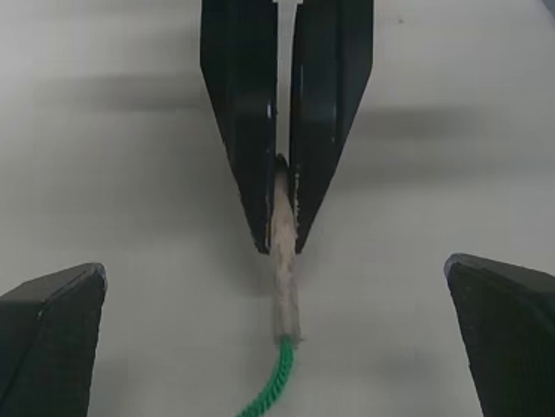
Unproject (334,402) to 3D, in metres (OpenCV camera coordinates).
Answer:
(0.011, 0.039, 0.119)

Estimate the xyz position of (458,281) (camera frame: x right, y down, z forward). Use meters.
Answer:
(0.030, 0.012, 0.101)

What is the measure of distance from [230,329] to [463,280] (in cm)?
5.3

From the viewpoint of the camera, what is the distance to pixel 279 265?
125mm

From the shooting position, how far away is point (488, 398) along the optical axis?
9.3 centimetres

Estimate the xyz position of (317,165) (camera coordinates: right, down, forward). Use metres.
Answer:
(0.008, -0.009, 0.121)

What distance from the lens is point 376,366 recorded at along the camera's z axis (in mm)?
122

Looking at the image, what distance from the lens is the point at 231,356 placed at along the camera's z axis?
0.410 feet

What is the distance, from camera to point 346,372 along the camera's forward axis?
12.2 cm

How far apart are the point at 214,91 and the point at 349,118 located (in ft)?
0.094

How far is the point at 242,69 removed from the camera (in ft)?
0.394

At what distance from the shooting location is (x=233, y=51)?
121mm

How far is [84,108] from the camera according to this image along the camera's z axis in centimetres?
17.9

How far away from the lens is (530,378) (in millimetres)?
78

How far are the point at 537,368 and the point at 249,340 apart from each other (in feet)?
0.212

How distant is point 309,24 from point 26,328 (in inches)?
3.40
